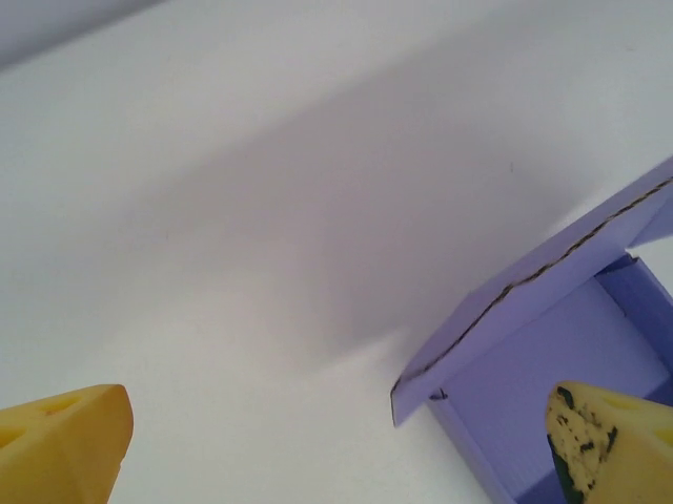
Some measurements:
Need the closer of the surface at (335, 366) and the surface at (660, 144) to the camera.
the surface at (335, 366)
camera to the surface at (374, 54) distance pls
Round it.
32 cm
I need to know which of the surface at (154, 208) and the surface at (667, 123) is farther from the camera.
the surface at (667, 123)
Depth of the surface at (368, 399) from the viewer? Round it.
26 cm
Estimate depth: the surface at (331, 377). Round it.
26 cm
